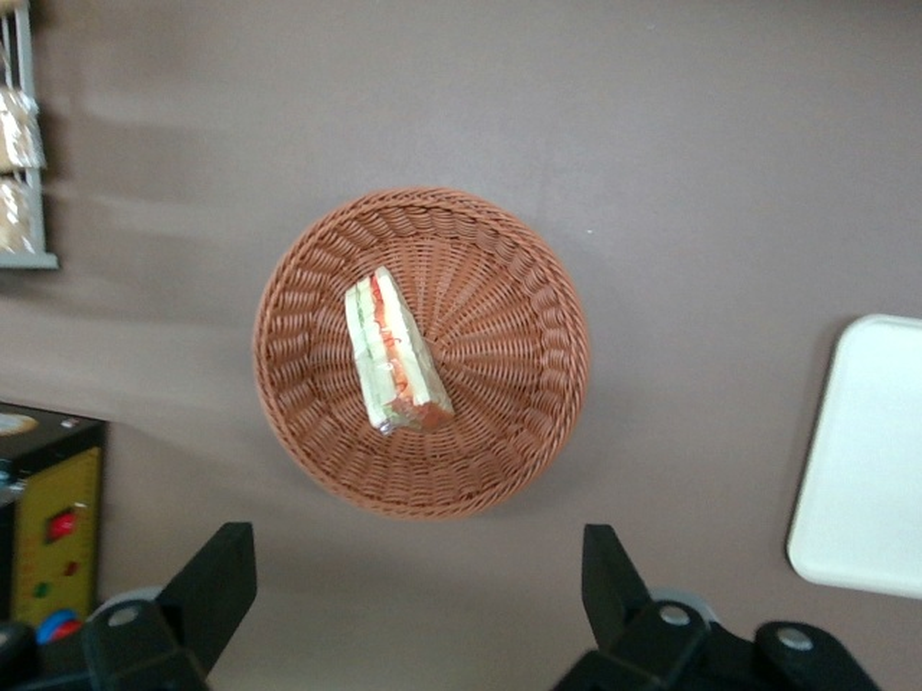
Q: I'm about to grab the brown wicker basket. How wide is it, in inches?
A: ~11.4 inches
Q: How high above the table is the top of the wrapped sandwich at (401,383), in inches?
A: ~4.8 inches
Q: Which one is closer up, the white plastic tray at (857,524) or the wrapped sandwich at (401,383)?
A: The wrapped sandwich
